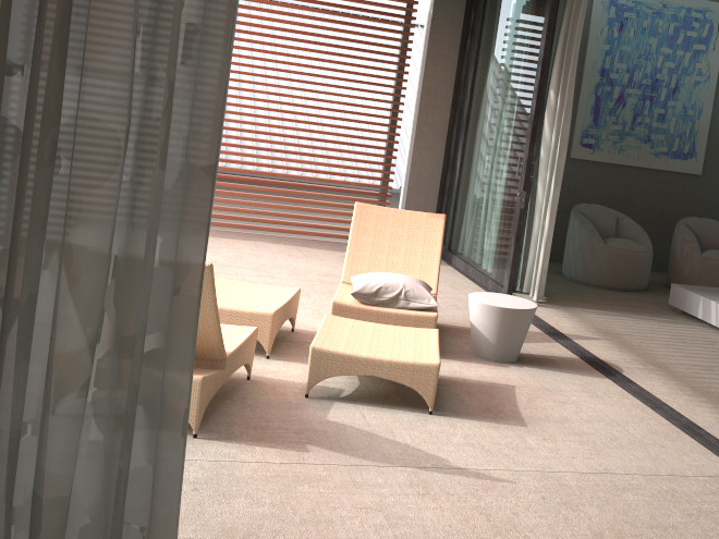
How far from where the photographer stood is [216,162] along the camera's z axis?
1.88 metres

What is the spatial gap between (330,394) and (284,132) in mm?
9269

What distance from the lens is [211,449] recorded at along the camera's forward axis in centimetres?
442

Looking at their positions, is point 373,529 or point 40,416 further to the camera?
point 373,529

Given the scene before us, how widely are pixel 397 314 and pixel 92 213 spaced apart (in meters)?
4.56

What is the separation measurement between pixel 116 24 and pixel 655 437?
14.2ft

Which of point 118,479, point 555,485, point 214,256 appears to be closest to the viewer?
point 118,479

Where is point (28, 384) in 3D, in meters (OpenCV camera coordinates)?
(-0.66, 0.23, 2.03)

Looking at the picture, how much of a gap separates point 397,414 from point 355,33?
6.02 m

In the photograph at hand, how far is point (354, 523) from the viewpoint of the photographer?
3849 mm

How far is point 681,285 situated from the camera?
899 cm

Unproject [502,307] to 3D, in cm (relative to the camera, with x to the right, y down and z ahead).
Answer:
(94, 25, 631)

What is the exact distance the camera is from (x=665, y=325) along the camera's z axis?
8.32 meters

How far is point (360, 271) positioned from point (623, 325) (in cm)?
252

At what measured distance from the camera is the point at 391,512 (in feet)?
13.1

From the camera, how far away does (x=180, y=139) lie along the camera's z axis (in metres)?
1.98

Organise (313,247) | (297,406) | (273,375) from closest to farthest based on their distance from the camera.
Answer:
1. (297,406)
2. (273,375)
3. (313,247)

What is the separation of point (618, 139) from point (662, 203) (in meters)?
0.99

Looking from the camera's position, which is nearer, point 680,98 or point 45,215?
point 45,215

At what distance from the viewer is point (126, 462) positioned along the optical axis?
1.98 m

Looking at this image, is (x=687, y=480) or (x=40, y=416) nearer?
(x=40, y=416)

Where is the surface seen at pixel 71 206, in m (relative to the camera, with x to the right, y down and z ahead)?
(-0.53, -0.12, 1.83)

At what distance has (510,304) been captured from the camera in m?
6.43
